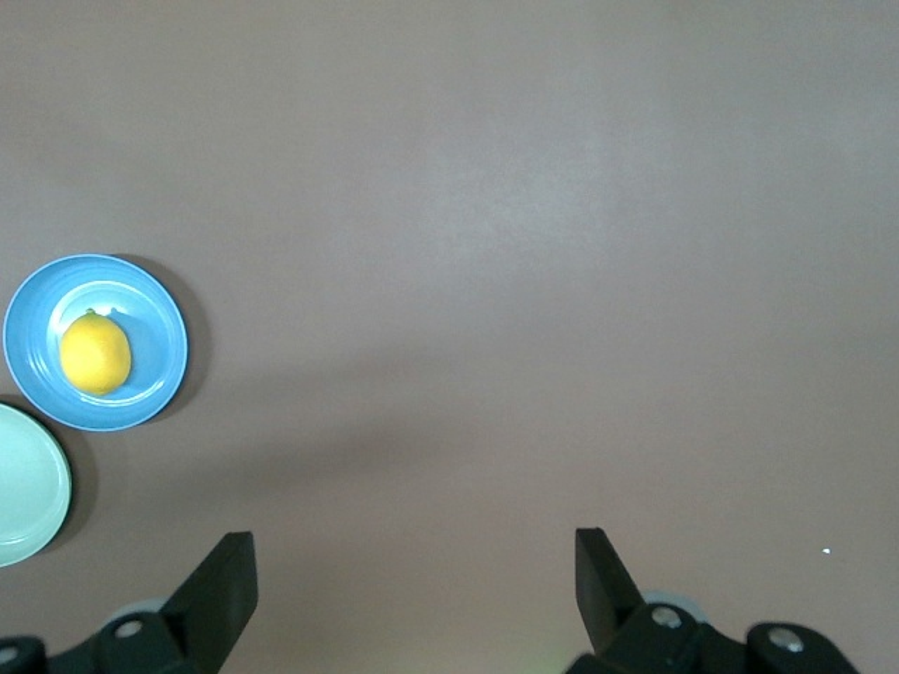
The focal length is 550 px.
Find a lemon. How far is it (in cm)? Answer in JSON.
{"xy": [96, 351], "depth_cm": 55.8}
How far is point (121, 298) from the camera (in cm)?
60.0
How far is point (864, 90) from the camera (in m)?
0.61
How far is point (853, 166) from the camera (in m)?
0.62
